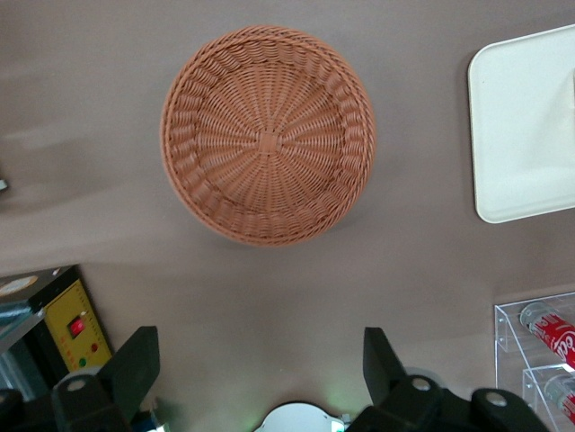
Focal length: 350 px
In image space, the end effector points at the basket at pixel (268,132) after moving up.
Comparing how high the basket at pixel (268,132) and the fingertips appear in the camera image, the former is higher.
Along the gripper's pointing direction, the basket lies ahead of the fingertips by 37.0 centimetres.
